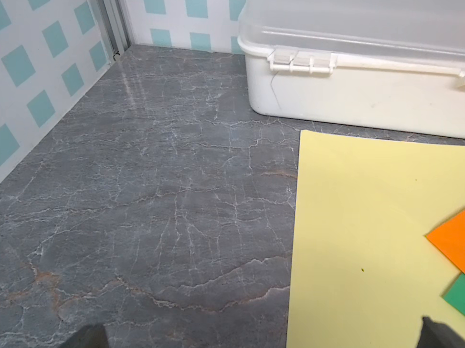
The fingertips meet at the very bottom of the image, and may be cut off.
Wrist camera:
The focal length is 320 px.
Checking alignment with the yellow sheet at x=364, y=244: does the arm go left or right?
For the yellow sheet at x=364, y=244, it's right.
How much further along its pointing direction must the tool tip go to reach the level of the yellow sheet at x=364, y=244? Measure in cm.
Still 11.4 cm.
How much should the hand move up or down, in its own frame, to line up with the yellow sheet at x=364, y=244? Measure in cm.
The gripper should go 5.9 cm down.
